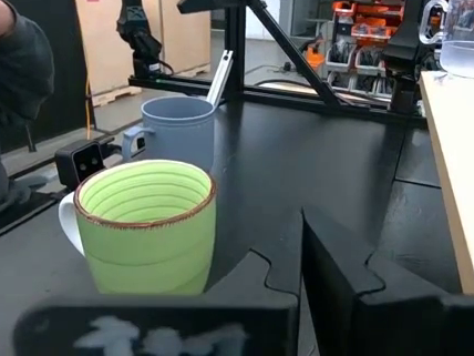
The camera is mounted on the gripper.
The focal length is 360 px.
<question>If you push the green mug at 137,212 sideways from its right side, as seen from the camera, does it move toward the gripper or away from the gripper?
Options: away from the gripper | toward the gripper</question>
<answer>away from the gripper</answer>
<question>To spot the green mug at 137,212 near the end of an edge-to-edge sweep of the photo, should the sweep begin at the left or right edge?
Options: left | right</question>
<answer>right</answer>
